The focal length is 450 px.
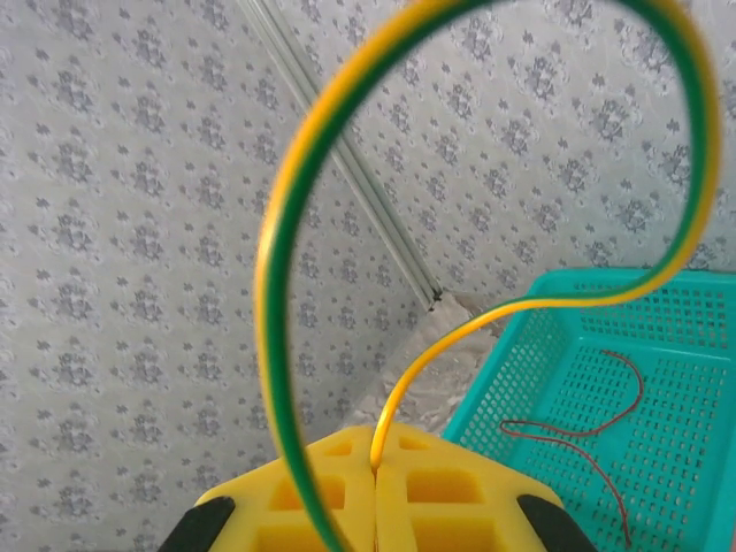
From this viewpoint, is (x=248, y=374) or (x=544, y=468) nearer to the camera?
(x=544, y=468)

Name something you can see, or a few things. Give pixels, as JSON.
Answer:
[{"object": "smooth yellow-green cable", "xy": [267, 265]}]

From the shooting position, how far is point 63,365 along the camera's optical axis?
1.835 feet

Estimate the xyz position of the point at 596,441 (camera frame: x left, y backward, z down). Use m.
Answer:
(-0.266, -0.522, 0.193)

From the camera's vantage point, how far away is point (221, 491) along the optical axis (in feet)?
0.219

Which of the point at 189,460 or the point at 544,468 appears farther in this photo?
the point at 189,460

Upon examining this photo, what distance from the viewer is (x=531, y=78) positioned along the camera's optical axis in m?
0.508

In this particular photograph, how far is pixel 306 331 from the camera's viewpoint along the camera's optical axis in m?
0.782

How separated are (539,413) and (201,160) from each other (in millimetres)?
586

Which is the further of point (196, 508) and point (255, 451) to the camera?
point (255, 451)

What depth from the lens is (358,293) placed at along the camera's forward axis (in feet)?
2.787

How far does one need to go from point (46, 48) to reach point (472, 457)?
67.6cm

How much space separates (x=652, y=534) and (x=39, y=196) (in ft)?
2.489

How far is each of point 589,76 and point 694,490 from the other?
43.2 centimetres

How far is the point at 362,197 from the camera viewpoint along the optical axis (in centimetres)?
83.0

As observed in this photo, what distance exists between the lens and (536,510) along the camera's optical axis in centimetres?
6.0

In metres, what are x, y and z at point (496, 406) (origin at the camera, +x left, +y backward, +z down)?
(-0.156, -0.552, 0.160)

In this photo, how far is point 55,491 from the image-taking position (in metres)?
0.562
